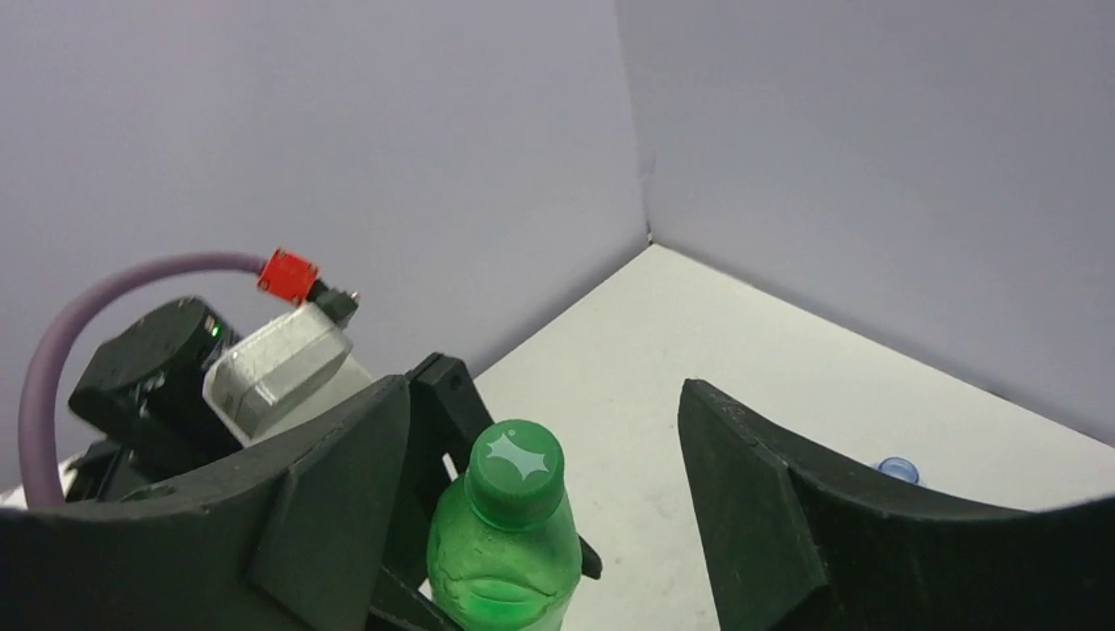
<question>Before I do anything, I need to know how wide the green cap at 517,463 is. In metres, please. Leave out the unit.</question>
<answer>0.031</answer>
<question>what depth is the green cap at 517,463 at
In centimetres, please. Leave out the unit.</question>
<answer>18.0</answer>
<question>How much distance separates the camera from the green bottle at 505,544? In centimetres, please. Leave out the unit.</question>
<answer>19.0</answer>
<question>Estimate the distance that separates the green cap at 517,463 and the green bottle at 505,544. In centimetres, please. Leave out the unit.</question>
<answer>3.2</answer>
